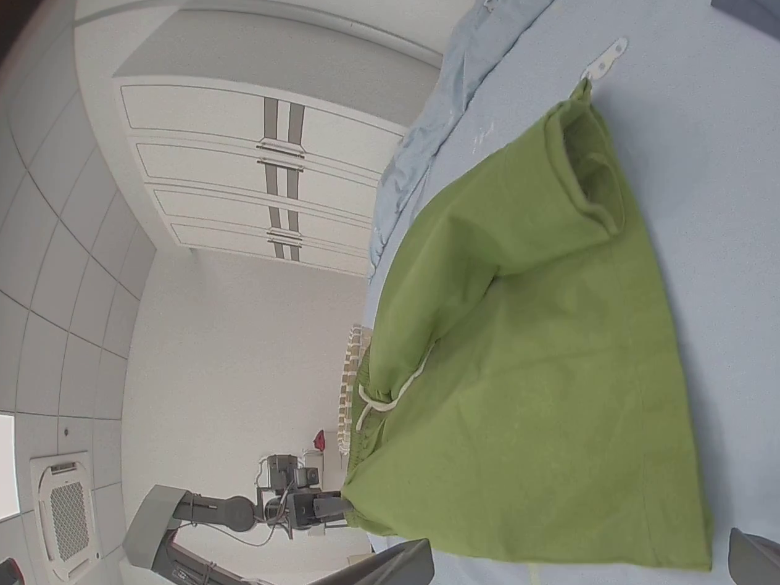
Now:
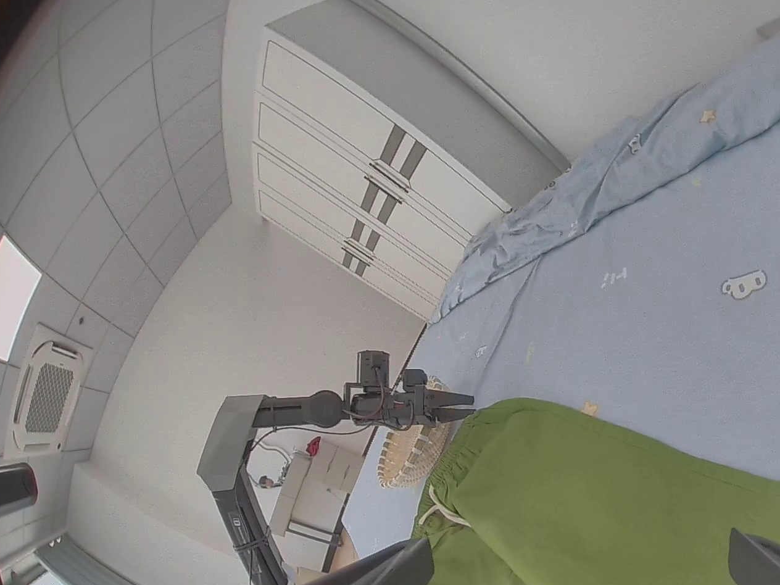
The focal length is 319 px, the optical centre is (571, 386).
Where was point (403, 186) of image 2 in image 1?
[297, 154]
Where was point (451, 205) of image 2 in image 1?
[351, 152]
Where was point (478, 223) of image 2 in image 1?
[382, 158]
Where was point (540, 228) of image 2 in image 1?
[423, 130]
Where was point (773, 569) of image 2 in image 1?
on the gripper
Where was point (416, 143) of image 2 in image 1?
[292, 105]
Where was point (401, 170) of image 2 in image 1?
[289, 138]
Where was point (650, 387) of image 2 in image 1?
hidden
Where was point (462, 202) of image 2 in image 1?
[359, 144]
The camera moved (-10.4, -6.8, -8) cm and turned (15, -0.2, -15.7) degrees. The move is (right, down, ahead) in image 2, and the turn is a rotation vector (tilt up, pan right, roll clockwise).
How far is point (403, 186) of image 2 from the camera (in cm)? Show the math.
In image 1: (297, 154)
Lens distortion: too large to triangulate
Depth ≈ 130.8 cm
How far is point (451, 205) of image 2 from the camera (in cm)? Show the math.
In image 1: (351, 152)
Lens distortion: too large to triangulate
Depth ≈ 138.6 cm
